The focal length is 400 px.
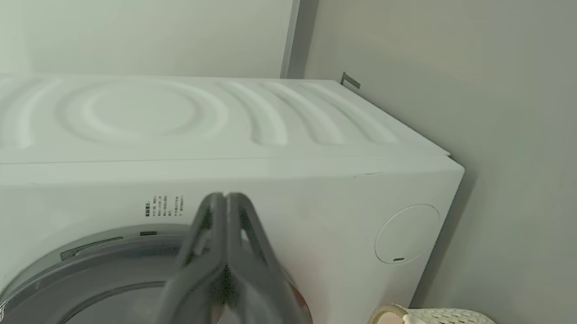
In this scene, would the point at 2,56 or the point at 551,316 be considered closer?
the point at 551,316

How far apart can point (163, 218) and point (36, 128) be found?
258mm

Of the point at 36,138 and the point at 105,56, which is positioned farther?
the point at 105,56

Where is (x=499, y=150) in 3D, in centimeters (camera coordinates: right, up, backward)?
(28.8, 1.4, -61.6)

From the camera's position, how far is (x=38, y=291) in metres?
0.423

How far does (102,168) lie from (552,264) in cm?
56.3

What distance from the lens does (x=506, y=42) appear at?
2.057 ft

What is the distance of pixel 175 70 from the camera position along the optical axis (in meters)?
1.017

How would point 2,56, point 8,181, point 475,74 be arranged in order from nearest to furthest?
1. point 8,181
2. point 475,74
3. point 2,56

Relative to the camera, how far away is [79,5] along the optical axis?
2.932ft

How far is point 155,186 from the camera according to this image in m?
0.461

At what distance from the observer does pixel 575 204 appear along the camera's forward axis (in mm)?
510

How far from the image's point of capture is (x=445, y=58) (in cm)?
73.2

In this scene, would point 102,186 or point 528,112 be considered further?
point 528,112

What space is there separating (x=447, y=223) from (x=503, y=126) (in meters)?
0.169

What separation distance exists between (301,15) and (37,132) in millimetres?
778

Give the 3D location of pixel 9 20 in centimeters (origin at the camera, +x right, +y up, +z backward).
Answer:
(-64.9, 33.8, -85.5)

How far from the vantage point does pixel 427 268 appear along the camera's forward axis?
2.339ft

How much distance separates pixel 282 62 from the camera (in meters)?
1.103

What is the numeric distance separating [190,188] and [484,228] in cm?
43.0

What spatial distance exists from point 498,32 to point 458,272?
356 millimetres

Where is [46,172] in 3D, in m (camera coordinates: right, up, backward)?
(-0.295, -0.010, -0.444)

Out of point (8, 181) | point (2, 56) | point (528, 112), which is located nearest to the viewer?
point (8, 181)
